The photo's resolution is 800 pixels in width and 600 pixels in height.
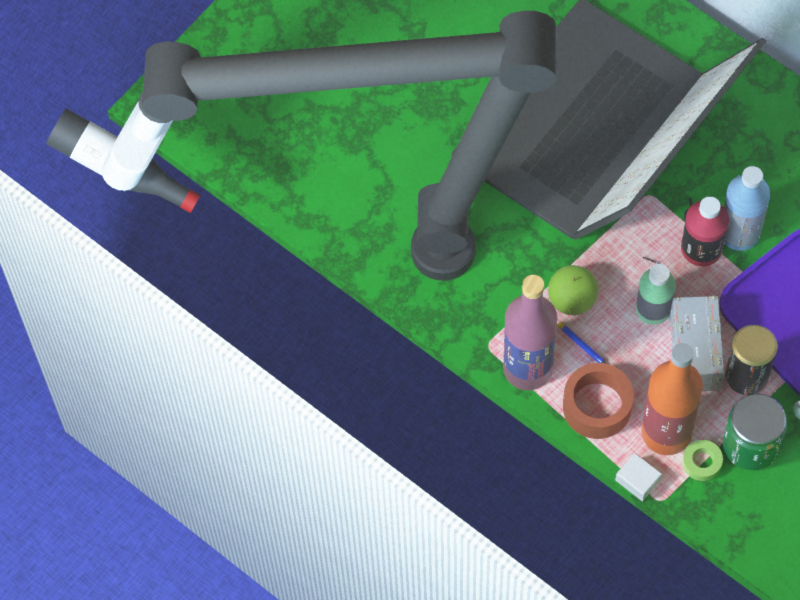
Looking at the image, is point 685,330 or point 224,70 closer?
point 224,70

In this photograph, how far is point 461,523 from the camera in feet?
11.550

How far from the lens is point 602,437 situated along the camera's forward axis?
3822mm

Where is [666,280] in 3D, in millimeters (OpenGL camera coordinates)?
(396, 29, -3794)

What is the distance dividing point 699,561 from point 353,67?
62.91 inches

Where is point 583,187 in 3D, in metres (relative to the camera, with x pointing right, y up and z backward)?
(0.287, 0.176, -3.987)

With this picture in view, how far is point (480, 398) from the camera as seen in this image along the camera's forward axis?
4.801 metres

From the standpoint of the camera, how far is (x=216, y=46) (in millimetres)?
4121

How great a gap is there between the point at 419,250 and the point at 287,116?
332 millimetres

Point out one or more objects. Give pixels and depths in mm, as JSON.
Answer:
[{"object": "jar", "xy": [754, 432], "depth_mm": 3711}]

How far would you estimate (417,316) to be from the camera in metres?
3.917

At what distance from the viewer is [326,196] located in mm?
4005

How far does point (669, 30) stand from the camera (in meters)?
4.116

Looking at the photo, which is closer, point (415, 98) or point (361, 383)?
point (415, 98)

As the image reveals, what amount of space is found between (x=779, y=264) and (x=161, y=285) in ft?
4.690

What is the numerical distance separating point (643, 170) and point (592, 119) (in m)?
0.207

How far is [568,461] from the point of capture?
186.80 inches

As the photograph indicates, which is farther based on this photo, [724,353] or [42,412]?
[42,412]
